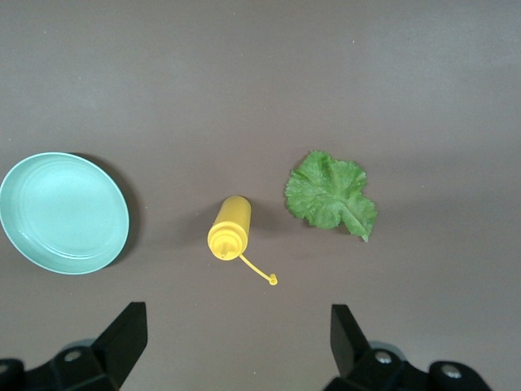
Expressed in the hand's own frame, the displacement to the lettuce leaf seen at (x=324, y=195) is 11 cm to the right, 2 cm up and 33 cm forward.
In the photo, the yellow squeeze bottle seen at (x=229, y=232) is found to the left of the gripper.
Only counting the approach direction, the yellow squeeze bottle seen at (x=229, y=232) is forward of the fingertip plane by 20 cm.
